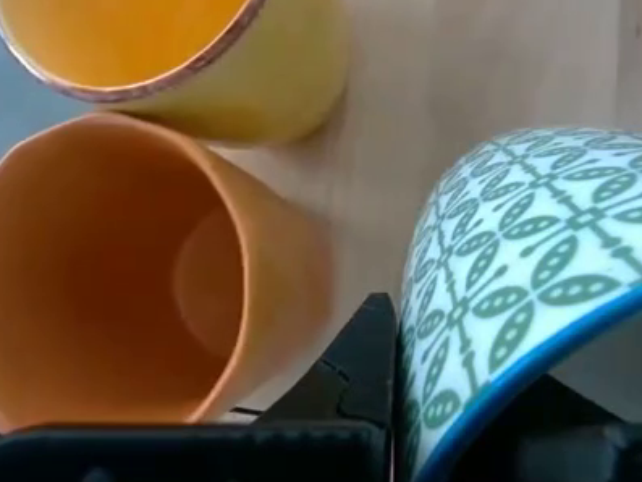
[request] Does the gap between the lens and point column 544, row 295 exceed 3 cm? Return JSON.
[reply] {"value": true}
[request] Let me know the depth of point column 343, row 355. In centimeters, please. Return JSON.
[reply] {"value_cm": 7.7}
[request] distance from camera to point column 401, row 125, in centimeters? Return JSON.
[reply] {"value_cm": 20.9}
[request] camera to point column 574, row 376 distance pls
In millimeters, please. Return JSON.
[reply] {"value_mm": 110}
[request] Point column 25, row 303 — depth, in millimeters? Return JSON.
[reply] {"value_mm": 158}
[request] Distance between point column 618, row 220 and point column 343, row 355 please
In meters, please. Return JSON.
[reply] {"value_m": 0.042}
